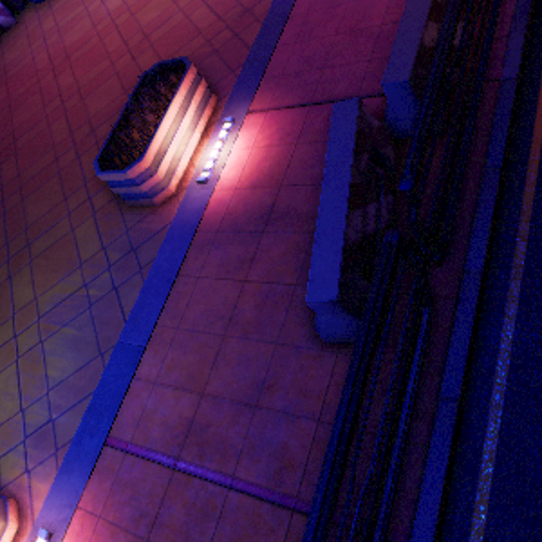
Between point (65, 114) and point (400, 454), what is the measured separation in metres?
9.39

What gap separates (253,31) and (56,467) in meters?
7.33

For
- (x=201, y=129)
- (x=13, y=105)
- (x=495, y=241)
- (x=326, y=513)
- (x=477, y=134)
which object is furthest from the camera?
(x=13, y=105)

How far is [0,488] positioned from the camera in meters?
6.86

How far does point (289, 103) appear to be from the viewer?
8.18 metres

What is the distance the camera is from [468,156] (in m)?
6.34

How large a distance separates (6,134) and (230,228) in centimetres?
745

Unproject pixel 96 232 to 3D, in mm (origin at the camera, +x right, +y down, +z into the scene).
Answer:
(-2709, -612, 8688)

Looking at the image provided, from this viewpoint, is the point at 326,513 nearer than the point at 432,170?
Yes

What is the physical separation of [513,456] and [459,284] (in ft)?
5.12

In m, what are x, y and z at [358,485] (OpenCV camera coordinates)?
(0.72, 1.81, 5.08)

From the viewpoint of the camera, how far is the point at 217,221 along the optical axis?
7.59 m

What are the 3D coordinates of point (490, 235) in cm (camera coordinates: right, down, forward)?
(210, -36, 579)

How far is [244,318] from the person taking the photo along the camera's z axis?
21.5 ft

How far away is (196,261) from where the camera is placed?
7.38 m

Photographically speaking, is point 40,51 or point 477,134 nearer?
point 477,134

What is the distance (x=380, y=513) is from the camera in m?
4.81

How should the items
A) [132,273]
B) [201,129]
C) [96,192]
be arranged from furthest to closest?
[96,192], [201,129], [132,273]

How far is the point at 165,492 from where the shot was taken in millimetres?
5859

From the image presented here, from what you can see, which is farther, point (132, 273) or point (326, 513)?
point (132, 273)

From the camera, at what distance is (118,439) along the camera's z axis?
254 inches

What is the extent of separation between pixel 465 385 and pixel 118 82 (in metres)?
8.74

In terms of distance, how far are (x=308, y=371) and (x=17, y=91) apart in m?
11.0
